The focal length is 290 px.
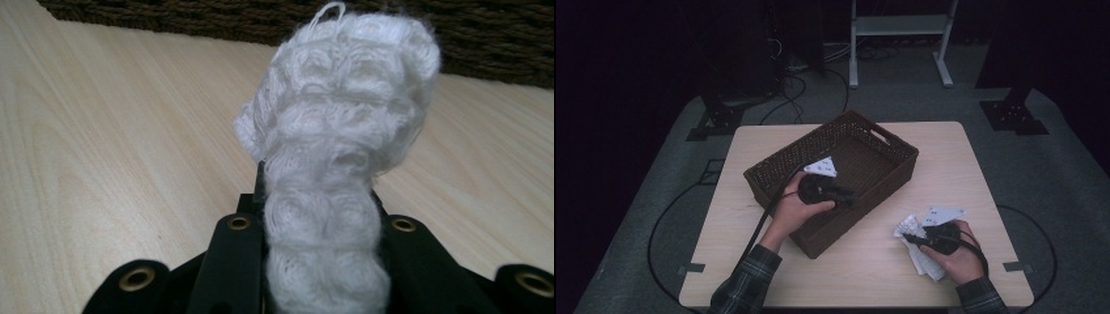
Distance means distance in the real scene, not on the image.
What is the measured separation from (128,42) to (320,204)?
0.657ft

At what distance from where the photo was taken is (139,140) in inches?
6.38

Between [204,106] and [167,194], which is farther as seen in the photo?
[204,106]

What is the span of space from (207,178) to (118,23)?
0.480 feet

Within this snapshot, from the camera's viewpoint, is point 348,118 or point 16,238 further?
point 16,238

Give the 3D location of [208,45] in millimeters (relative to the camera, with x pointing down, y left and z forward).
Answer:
(-79, 48, 201)

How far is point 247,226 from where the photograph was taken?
73 millimetres

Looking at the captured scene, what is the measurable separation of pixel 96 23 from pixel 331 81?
0.221 m

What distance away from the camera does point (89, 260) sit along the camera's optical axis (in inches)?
5.13

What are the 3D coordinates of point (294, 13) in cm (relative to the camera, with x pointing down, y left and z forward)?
(-8.5, -1.1, 16.8)

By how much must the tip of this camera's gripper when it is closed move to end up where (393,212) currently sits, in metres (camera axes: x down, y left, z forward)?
(0.022, -0.051, 0.032)

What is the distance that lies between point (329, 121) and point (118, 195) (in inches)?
4.94

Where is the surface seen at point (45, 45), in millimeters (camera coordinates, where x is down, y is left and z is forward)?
(-78, 162, 198)

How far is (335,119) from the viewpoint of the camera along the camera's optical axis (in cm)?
6.8

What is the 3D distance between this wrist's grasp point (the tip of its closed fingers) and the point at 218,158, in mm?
61

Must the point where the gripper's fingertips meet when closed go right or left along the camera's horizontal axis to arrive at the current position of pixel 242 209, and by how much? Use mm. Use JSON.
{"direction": "left", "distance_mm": 19}

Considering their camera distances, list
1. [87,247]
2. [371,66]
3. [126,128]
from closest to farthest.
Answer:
1. [371,66]
2. [87,247]
3. [126,128]

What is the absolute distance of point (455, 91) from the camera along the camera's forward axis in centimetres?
18.5

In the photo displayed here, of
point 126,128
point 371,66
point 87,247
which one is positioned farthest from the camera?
point 126,128

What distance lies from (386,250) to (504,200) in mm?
124

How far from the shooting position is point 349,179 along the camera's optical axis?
0.225ft

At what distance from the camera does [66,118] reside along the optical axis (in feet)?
0.552

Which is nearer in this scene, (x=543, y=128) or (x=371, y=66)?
(x=371, y=66)

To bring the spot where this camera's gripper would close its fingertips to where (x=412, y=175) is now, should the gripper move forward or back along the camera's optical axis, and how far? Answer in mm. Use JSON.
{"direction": "forward", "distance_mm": 42}

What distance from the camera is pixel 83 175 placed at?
151 millimetres

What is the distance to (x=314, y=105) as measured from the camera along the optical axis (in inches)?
2.75
